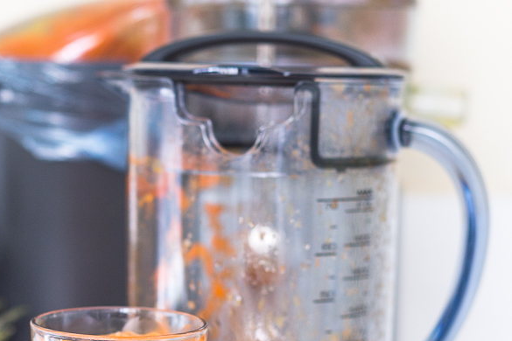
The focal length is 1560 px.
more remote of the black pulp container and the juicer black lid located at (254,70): The black pulp container.
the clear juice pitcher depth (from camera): 68.1cm.
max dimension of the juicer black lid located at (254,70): 12.2cm.
